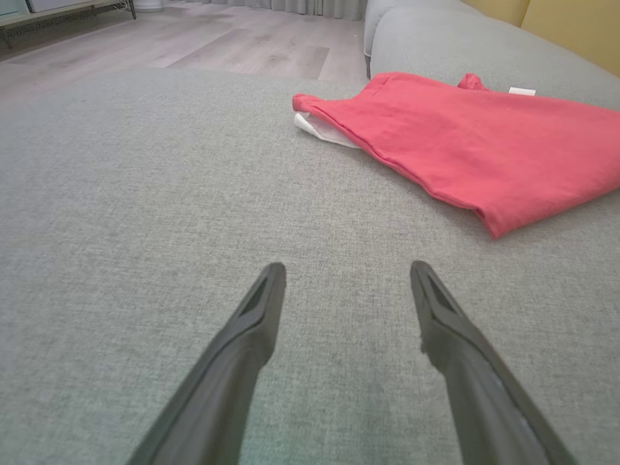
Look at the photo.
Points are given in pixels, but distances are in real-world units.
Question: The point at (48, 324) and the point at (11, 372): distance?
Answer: 2.1 centimetres

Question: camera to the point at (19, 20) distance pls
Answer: The camera is 158.6 centimetres from the point at (19, 20).

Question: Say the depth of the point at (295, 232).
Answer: Roughly 16.8 centimetres from the viewpoint.

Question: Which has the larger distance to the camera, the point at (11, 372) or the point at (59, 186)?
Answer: The point at (59, 186) is more distant.

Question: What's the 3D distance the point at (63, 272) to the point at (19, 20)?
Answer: I get 217.3 centimetres.

